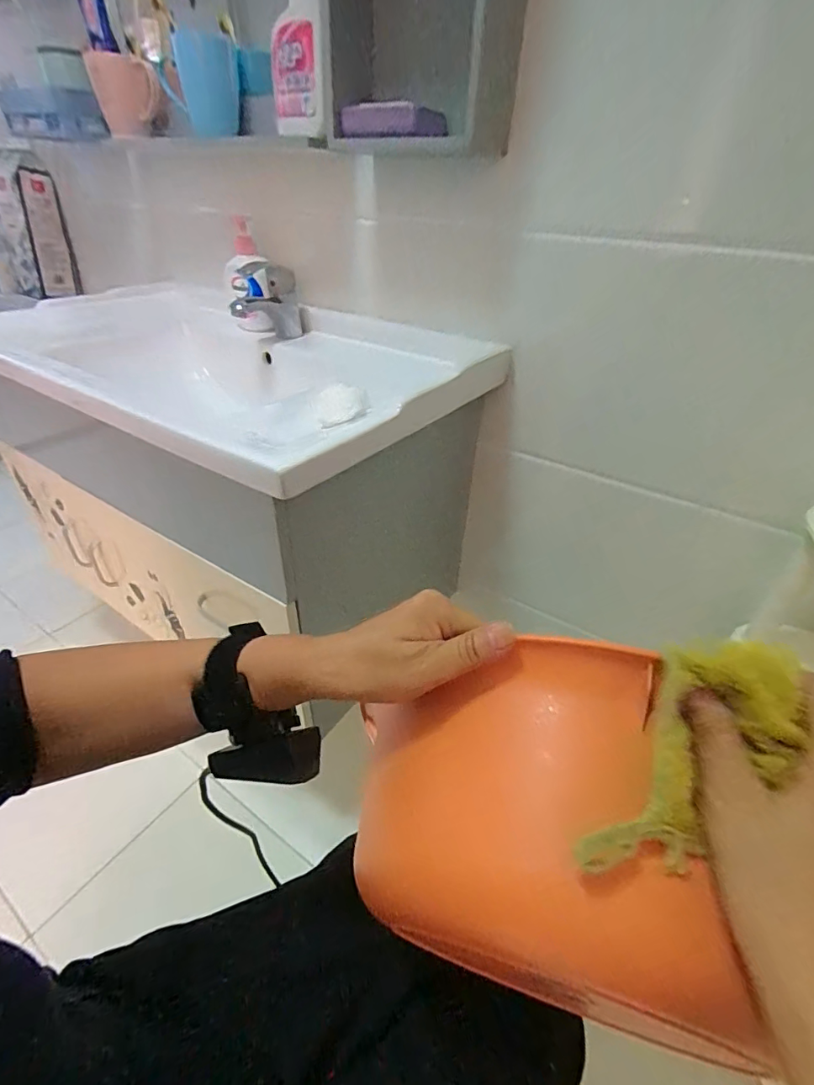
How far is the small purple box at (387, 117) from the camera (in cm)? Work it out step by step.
Edges: (339, 119), (446, 119)
Real span ≈ 13.5 cm
Span in the image = 446 − 339 = 107 px
Focal length ≈ 470 px
Depth = focal length × real span / span in the image = 470 × 13.5 / 107 = 59.3 cm
